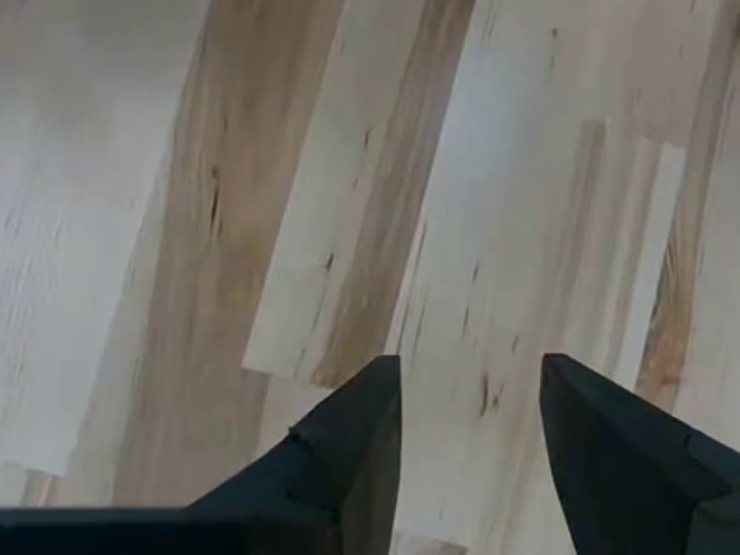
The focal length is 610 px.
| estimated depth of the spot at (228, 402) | 0.203 m |
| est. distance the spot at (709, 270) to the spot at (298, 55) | 0.164 m |
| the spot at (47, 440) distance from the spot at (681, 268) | 0.221 m |
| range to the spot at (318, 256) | 0.207 m |
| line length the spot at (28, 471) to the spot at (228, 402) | 0.066 m |
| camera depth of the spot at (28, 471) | 0.202 m |
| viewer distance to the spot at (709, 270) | 0.207 m |
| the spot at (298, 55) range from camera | 0.212 m |
